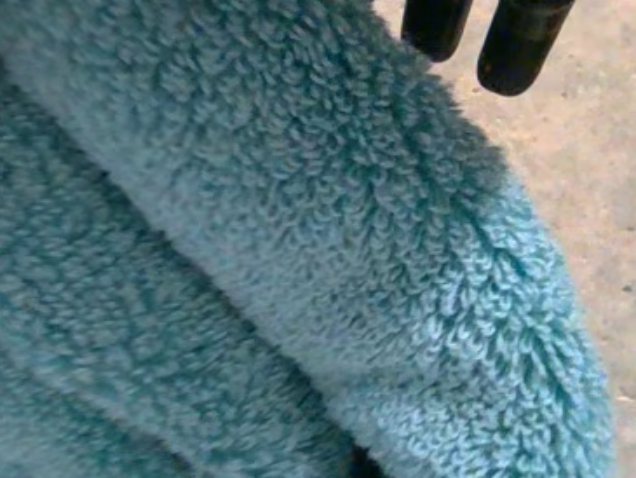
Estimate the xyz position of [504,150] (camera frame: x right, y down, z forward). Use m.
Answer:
(0.132, -0.063, 0.520)

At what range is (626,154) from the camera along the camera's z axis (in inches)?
19.77

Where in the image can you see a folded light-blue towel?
[244,306]

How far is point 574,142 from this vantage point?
1.664ft

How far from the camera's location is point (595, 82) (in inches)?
19.52

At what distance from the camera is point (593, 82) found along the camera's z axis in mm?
496

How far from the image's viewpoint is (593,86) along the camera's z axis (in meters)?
0.497

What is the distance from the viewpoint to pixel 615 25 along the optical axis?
485mm

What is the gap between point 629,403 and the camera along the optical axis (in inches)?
21.29

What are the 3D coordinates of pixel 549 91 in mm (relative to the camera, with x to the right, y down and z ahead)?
(158, -102, 502)

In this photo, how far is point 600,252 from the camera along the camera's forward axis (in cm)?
52.1
